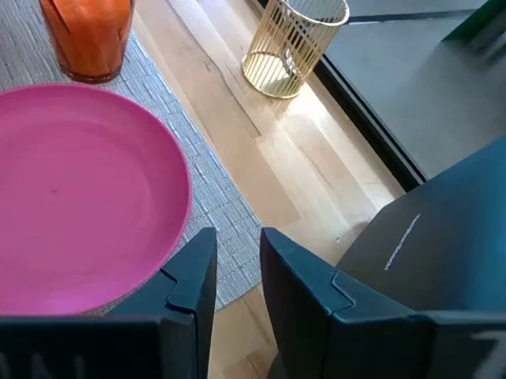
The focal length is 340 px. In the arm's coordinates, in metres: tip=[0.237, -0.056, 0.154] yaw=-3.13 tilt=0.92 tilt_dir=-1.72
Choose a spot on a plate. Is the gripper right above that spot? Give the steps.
Plate: at (47, 195)
Where the gripper would land: (180, 329)
Offset right in the image ≈ -0.111 m
Offset up in the image ≈ 0.094 m
Image right, in the arm's axes = (cos(yaw), sin(yaw)) = (cos(-3.13), sin(-3.13)) = (-1.000, -0.012)
Image up, in the arm's axes = (-sin(yaw), cos(yaw)) = (0.012, -1.000)
Move = offset right · image right + offset up · image up = -0.111 · (-1.000, -0.012) + 0.094 · (0.012, -1.000) = (0.112, -0.093) m
Target = tip + move = (0.237, -0.056) + (0.112, -0.093) = (0.349, -0.149) m
Length of the move = √(0.112² + (-0.093)²) = 0.146 m
Lined up (within 0.02 m)? 0.146 ≥ 0.02, so no
